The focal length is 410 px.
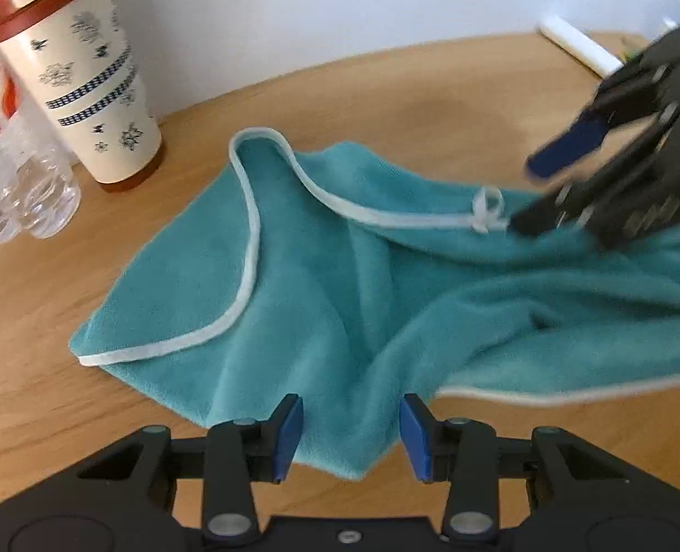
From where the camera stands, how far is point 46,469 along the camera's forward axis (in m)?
0.20

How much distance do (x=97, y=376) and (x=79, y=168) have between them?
0.657 ft

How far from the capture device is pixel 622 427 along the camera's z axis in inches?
7.54

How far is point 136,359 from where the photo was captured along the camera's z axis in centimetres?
20.8

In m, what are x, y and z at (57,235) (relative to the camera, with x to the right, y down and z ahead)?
(-0.236, -0.037, 0.285)

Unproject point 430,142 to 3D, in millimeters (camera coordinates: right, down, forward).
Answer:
(68, -103, 299)

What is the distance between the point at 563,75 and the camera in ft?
1.12

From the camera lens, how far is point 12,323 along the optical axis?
25.0 centimetres

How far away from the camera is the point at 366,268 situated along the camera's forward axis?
0.22m

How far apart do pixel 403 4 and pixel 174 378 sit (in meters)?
0.36

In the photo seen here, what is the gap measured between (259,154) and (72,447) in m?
0.23

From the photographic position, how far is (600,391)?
0.649 ft

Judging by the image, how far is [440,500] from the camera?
185 mm

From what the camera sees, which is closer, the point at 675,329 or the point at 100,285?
the point at 675,329

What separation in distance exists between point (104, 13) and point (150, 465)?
25.8 centimetres

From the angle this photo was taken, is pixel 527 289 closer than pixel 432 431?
No

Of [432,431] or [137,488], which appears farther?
[432,431]

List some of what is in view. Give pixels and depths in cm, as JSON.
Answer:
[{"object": "round wooden table", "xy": [20, 422], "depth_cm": 21.4}, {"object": "teal towel", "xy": [330, 278], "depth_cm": 22.5}]
